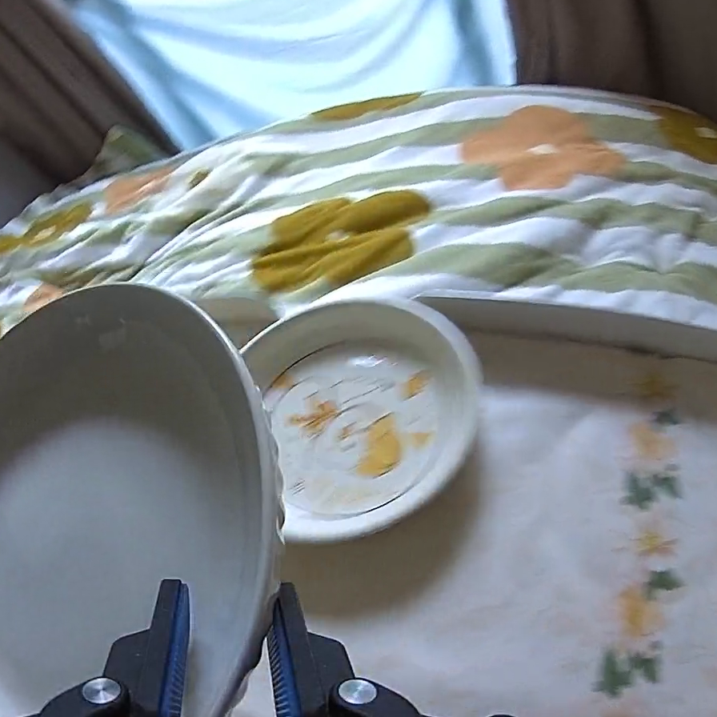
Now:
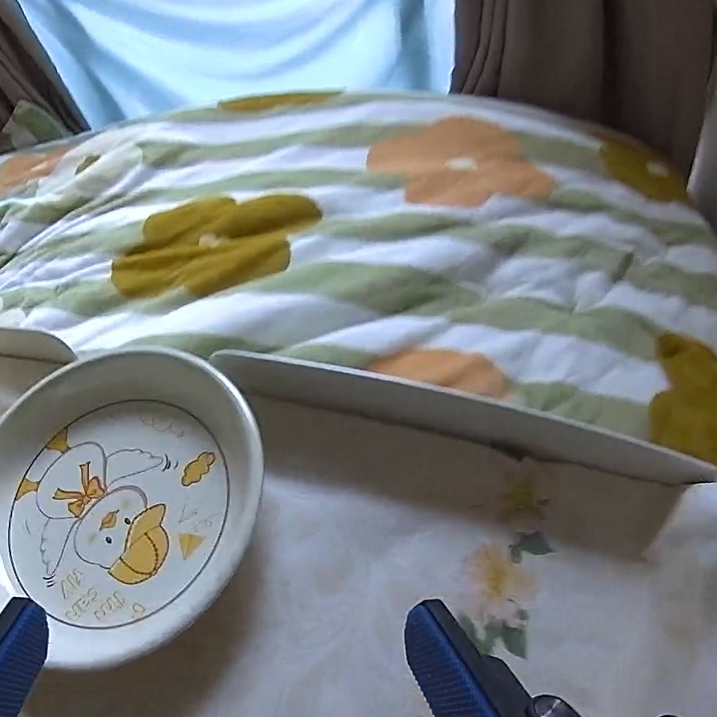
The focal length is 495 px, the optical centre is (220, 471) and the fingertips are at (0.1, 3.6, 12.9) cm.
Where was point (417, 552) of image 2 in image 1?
[588, 431]
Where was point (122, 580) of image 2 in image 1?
[367, 475]
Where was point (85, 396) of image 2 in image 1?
[301, 342]
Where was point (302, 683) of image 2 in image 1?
[526, 534]
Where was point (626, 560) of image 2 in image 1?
out of view
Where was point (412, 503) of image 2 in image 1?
[577, 396]
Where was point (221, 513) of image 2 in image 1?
[442, 413]
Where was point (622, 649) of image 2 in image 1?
out of view
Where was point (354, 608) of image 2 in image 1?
[554, 474]
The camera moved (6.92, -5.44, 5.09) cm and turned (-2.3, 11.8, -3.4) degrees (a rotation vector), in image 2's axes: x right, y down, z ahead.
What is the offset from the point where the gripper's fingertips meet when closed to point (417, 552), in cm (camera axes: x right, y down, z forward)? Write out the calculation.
Match in image 1: (588, 431)
Lens distortion: too large to triangulate
Depth by eye ≈ 18.9 cm
Right of the camera ≈ 8.0 cm
Down from the camera ≈ 3.3 cm
From the fingertips = (right, down, depth) − fingertips = (8.0, 3.3, 18.9) − (0.1, 3.6, 12.9) = (7.9, -0.3, 6.0) cm
Between the fingers? no
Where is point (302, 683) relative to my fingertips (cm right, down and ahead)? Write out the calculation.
Match in image 1: (526, 534)
Lens distortion: large, but it has little effect on this depth
With the camera's turn undone = (526, 534) rotated by (2.3, -11.8, 3.4) degrees = (395, 522)
Disparity in y = 522 − 683 = -161 px
Pixels from centre = 522 − 471 = 51 px
Depth = (focal length × move down − pixels from centre × move ahead) / disparity = (495 × (-5.44) − 51 × 5.09) / (-161) = (-2692.8 − 259.59) / (-161) = -2952.39 / (-161) = 18.3 cm
Right of the camera ≈ 3.3 cm
Down from the camera ≈ 8.5 cm
From the fingertips = (right, down, depth) − fingertips = (3.3, 8.5, 18.3) − (0.1, 3.6, 12.9) = (3.2, 4.9, 5.4) cm
Between the fingers? no
